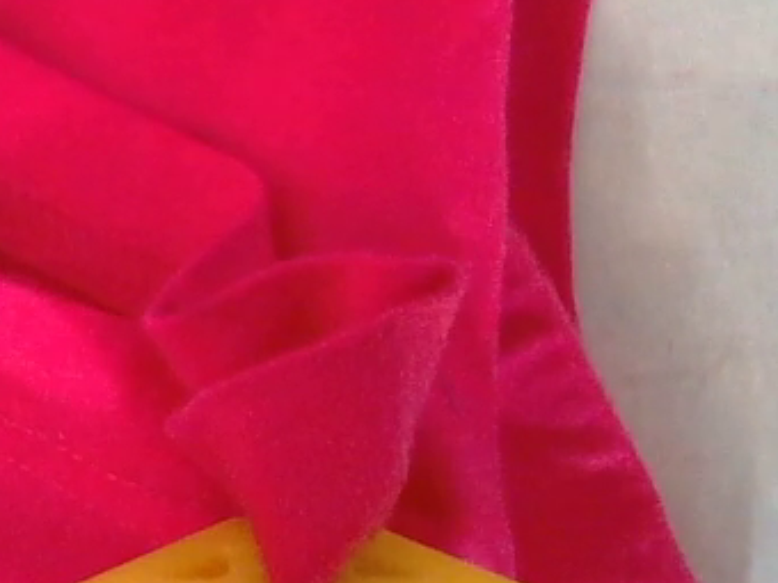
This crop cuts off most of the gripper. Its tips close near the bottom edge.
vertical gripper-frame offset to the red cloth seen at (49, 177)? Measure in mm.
Up: 19 millimeters.
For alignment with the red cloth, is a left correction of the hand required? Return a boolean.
True
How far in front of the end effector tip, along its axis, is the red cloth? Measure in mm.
Roughly 58 millimeters.
